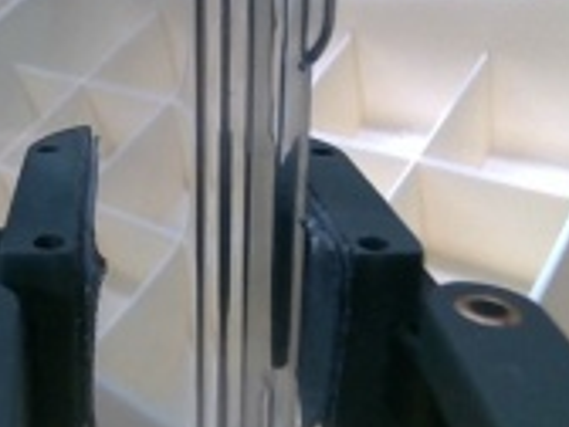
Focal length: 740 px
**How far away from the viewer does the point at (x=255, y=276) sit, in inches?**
3.2

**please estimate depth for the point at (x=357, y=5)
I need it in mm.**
313

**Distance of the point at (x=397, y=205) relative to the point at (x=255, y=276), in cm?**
19.1

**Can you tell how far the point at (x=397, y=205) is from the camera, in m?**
0.267

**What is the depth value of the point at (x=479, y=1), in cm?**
28.5

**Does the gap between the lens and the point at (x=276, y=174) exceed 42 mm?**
Yes

